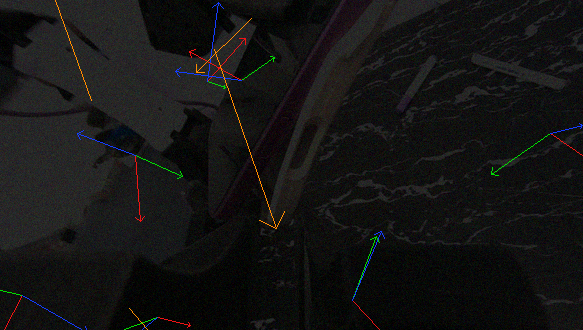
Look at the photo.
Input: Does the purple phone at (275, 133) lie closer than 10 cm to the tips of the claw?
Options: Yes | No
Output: Yes
